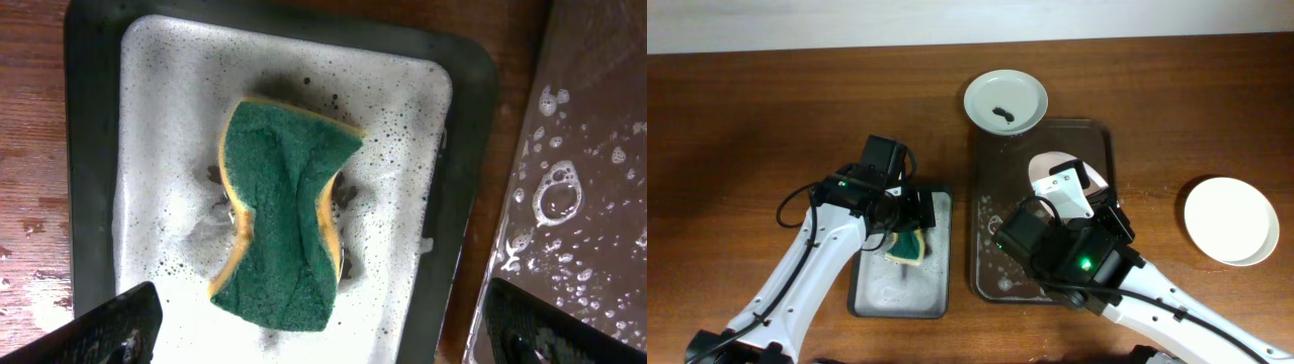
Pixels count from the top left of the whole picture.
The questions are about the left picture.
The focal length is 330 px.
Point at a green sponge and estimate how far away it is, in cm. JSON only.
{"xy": [286, 218], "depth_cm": 16.0}
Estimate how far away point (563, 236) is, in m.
0.23
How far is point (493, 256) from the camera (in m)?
0.22
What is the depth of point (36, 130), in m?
0.17
